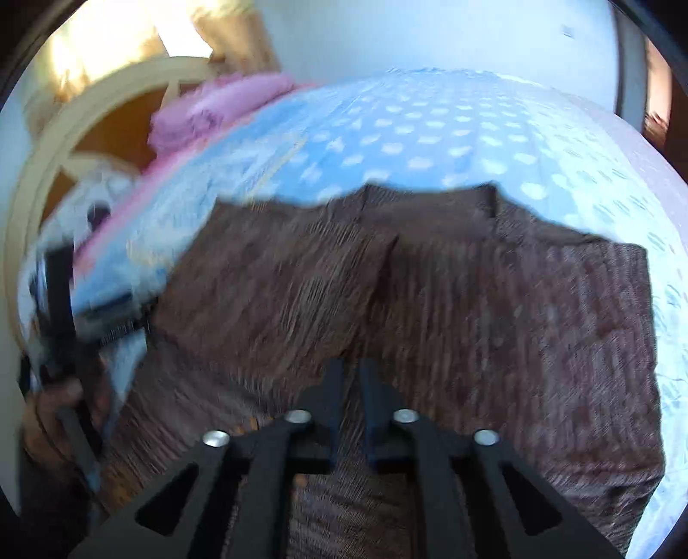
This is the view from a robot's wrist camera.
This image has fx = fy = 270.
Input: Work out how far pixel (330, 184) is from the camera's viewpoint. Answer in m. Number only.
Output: 0.274
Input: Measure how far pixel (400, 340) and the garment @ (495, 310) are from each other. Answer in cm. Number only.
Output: 6.0
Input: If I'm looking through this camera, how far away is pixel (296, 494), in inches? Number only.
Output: 4.2
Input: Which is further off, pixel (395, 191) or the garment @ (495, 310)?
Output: pixel (395, 191)
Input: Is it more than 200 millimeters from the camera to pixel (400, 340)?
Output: no
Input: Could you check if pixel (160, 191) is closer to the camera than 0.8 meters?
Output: yes
